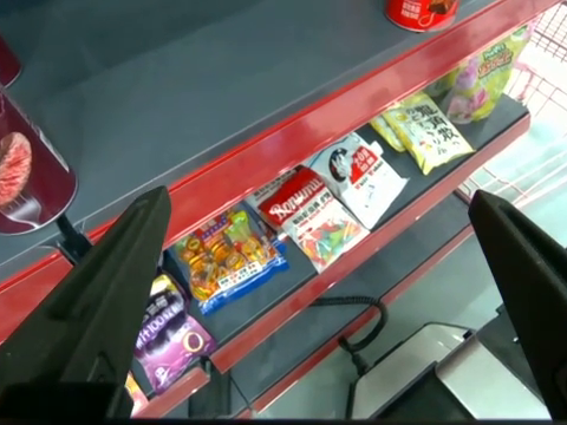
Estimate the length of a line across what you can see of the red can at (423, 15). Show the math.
True size ≈ 6.1 cm
Endpoints: (386, 15), (454, 15)
Apparent size = 454 − 386 = 68 px
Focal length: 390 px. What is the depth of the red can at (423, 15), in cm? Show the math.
Distance = focal length × true size / apparent size = 390 × 6.1 / 68 = 35.0 cm
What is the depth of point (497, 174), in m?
1.402
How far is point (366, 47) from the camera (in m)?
0.347
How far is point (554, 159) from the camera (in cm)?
141.6
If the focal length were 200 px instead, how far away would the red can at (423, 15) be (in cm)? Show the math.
Distance = focal length × true size / apparent size = 200 × 6.1 / 68 = 17.9 cm
